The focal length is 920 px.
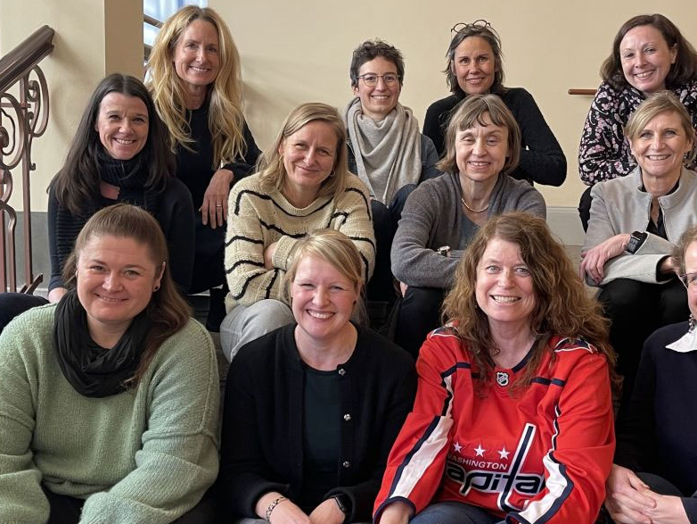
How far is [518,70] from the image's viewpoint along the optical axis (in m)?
5.46

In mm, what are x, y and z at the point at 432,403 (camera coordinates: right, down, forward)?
(174, 293, 1897)

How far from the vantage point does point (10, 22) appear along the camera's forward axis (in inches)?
124

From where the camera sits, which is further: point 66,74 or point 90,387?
point 66,74

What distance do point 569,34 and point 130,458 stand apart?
4.24 meters

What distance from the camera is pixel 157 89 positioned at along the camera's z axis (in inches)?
115

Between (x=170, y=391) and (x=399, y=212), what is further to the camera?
(x=399, y=212)

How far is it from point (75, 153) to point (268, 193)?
0.55 m

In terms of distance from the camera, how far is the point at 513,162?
2.55 metres

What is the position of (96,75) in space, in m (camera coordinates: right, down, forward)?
(-0.85, -0.63, 3.17)

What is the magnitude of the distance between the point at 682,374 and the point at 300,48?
13.4 feet

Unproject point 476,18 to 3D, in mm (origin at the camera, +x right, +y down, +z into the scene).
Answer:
(758, -1438, 5458)

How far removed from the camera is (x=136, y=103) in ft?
8.32

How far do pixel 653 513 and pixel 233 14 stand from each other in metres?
4.54

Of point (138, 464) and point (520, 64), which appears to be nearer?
point (138, 464)

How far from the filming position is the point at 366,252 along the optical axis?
7.88 ft

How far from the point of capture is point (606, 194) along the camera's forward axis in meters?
2.56

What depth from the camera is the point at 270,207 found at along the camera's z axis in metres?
2.45

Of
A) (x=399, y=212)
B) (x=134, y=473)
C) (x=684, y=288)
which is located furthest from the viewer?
(x=399, y=212)

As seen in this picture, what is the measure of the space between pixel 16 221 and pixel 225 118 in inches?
31.3

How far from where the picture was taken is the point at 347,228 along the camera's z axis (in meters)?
2.43

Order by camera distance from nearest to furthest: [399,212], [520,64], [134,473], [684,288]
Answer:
1. [134,473]
2. [684,288]
3. [399,212]
4. [520,64]

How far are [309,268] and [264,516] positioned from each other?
51 cm
